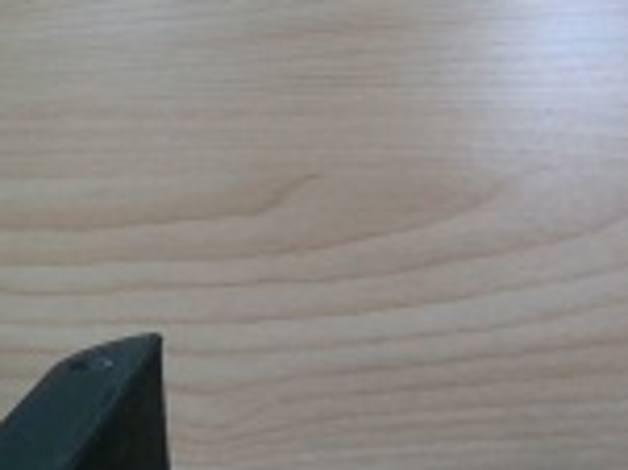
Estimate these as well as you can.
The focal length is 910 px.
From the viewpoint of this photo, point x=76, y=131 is 10.3 inches away.
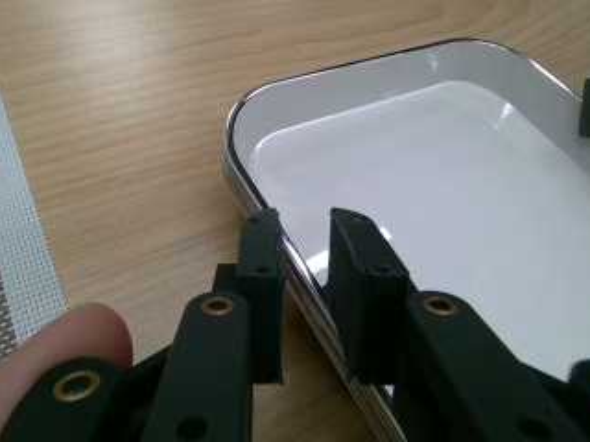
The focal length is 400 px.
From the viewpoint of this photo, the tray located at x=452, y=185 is 6.7 inches away.
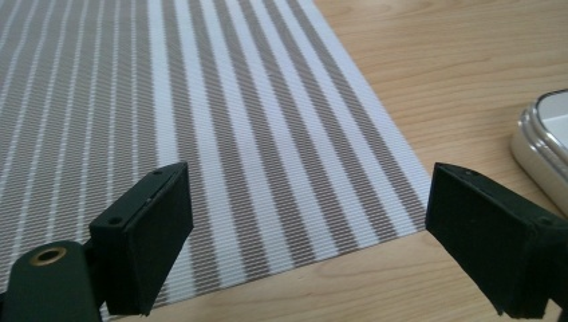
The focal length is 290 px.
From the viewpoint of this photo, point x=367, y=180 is 6.6 inches away.
